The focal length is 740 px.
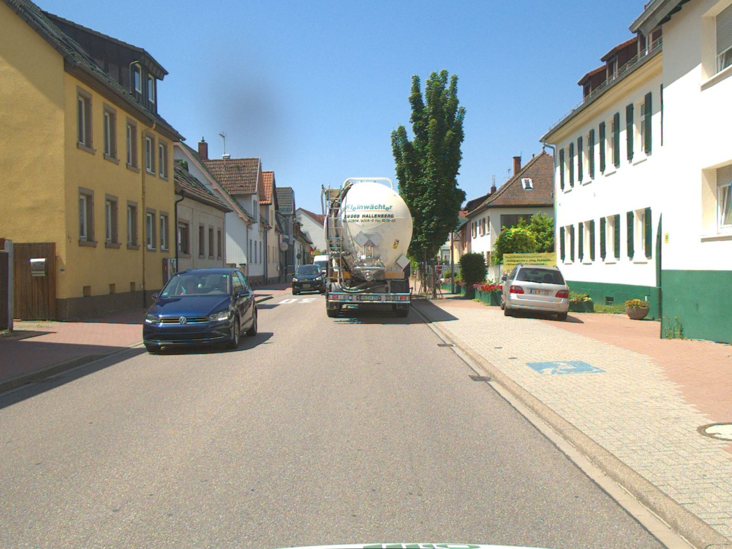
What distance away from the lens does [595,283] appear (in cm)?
3050

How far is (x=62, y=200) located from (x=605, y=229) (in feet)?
65.0

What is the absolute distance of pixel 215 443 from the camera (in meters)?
6.59

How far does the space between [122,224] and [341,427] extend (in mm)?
19866

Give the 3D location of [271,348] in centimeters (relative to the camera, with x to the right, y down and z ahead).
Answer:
(-181, 136, 1432)

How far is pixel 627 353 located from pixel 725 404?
15.1 feet

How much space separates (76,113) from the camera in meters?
21.3

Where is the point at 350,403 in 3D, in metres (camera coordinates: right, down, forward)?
(-0.18, 1.42, 8.50)

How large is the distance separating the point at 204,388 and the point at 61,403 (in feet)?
5.73

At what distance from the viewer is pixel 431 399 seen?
8809 millimetres

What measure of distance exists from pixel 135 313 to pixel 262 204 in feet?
122

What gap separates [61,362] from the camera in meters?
12.3

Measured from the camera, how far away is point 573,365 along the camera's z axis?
1106cm

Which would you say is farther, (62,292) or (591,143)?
(591,143)

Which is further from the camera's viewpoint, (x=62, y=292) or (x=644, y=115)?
(x=644, y=115)

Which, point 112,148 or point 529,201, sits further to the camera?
point 529,201

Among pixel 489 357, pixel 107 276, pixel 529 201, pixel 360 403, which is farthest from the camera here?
pixel 529 201

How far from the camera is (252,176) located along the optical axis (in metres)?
53.9

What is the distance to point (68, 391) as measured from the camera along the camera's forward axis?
10102mm

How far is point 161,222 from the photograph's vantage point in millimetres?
29650

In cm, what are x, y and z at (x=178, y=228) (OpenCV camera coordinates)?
(-818, -192, 3240)

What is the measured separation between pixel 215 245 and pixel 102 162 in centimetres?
1701

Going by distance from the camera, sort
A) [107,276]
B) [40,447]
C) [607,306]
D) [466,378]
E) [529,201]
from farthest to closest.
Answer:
[529,201]
[607,306]
[107,276]
[466,378]
[40,447]
